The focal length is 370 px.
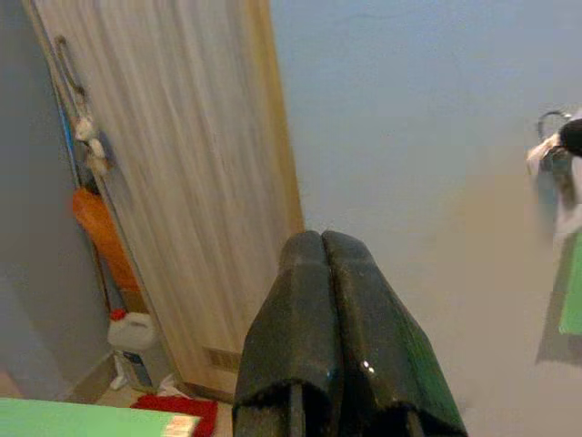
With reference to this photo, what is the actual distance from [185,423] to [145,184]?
0.521 meters

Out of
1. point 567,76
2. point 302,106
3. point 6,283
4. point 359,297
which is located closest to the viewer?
point 359,297

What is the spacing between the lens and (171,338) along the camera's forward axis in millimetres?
956

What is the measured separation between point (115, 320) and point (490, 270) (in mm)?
1020

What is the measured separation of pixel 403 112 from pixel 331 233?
344 millimetres

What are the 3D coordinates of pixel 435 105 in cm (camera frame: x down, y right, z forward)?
(-11.9, 14.5, 37.8)

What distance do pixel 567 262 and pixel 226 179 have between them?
1.765 ft

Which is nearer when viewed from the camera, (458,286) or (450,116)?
(450,116)

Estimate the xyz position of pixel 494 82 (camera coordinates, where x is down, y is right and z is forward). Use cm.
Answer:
(-13.2, 19.2, 35.0)

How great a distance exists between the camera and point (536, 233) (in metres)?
0.387

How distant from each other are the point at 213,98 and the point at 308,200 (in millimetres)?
294

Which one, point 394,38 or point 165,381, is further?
point 165,381

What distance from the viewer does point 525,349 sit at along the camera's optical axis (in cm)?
44.6

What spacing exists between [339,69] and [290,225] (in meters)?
0.347

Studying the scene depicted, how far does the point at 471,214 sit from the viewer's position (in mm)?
407

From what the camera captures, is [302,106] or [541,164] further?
[302,106]

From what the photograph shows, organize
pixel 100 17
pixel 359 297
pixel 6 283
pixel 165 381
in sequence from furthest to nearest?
pixel 165 381 → pixel 6 283 → pixel 100 17 → pixel 359 297

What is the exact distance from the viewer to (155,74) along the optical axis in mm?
660

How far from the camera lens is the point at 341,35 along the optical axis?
0.383m

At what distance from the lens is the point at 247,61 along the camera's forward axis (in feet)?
1.938

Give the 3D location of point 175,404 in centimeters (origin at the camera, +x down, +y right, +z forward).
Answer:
(50.9, -32.8, 100.7)

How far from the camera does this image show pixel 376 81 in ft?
1.278

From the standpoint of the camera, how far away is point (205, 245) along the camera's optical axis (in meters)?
0.791
